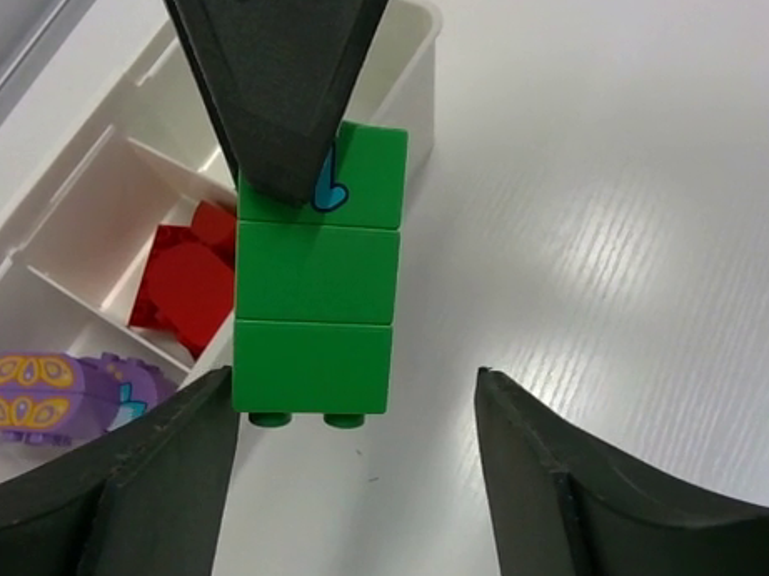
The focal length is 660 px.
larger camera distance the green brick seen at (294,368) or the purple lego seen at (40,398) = the purple lego
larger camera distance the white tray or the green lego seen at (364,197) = the white tray
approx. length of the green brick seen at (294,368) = 3 cm
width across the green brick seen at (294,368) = 2 cm
